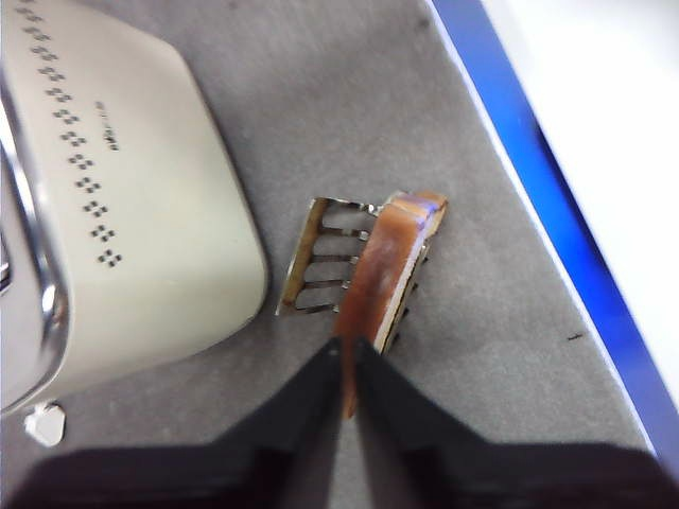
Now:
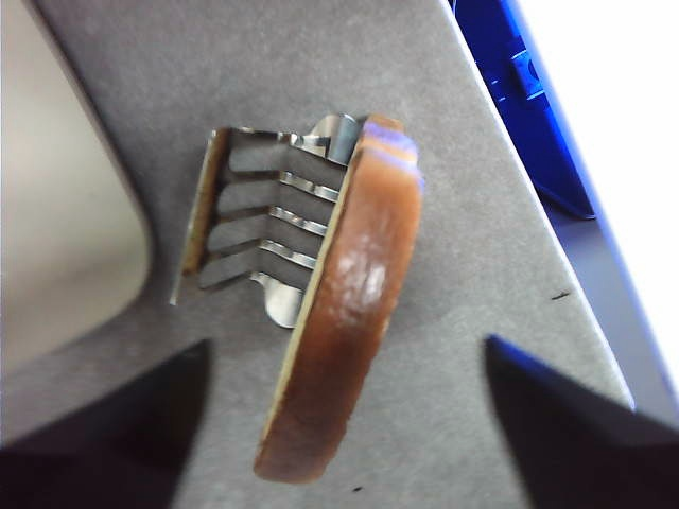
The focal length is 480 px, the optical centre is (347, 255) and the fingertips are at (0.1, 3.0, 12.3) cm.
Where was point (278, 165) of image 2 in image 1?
[359, 227]
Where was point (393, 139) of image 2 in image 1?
[417, 202]
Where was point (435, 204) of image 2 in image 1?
[473, 258]
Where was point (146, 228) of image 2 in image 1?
[266, 269]
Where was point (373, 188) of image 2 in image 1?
[387, 224]
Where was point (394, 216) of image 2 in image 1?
[400, 242]
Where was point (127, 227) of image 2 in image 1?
[252, 265]
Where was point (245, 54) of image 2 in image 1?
[343, 151]
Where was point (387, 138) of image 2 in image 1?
[412, 201]
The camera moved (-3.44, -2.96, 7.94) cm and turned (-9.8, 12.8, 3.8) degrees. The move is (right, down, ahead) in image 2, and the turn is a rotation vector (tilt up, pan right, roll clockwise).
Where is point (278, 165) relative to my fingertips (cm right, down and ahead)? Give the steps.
Match in image 1: (359, 227)
Lens distortion: small
Without the rotation = (359, 227) rotated by (9.8, -12.8, -3.8) degrees = (244, 144)
Disparity in x = 244 - 278 = -34 px
Pixels from centre = 244 - 347 = -103 px
Depth = (focal length × move right - pixels from centre × move ahead) / disparity = (480 × (-3.44) - (-103) × 7.94) / (-34) = (-1651.2 - (-817.82)) / (-34) = -833.38 / (-34) = 24.5 cm
Right of the camera = (x - centre x) × depth / focal length = (278 - 347) × 24.5 / 480 = -3.5 cm
Down from the camera = (y - centre y) × depth / focal length = (165 - 255) × 24.5 / 480 = -4.6 cm
From the fingertips = (right, down, depth) - fingertips = (-3.5, -4.6, 24.5) - (0.1, 3.0, 12.3) = (-3.6, -7.6, 12.2) cm
If I closed now, would that point be between the fingertips? no
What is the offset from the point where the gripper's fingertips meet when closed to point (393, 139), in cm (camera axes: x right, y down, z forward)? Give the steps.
Match in image 1: (417, 202)
Lens distortion: small
Without the rotation = (417, 202) rotated by (9.8, -12.8, -3.8) degrees = (303, 116)
Disparity in x = 303 - 393 = -90 px
Pixels from centre = 303 - 347 = -44 px
Depth = (focal length × move right - pixels from centre × move ahead) / disparity = (480 × (-3.44) - (-44) × 7.94) / (-90) = (-1651.2 - (-349.36)) / (-90) = -1301.84 / (-90) = 14.5 cm
Right of the camera = (x - centre x) × depth / focal length = (393 - 347) × 14.5 / 480 = 1.4 cm
Down from the camera = (y - centre y) × depth / focal length = (139 - 255) × 14.5 / 480 = -3.5 cm
From the fingertips = (right, down, depth) - fingertips = (1.4, -3.5, 14.5) - (0.1, 3.0, 12.3) = (1.3, -6.5, 2.2) cm
If I closed now, would that point be between the fingertips? no
